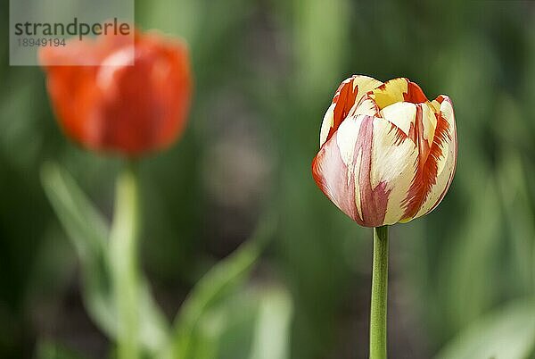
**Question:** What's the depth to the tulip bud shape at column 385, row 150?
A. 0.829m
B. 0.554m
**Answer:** B

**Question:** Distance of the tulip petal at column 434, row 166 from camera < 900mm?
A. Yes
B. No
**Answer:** A

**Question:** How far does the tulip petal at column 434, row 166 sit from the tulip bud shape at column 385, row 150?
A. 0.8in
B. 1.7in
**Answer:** A

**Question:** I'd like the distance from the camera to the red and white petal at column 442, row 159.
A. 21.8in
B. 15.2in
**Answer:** A

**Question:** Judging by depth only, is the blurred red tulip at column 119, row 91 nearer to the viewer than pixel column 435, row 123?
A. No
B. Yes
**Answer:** A

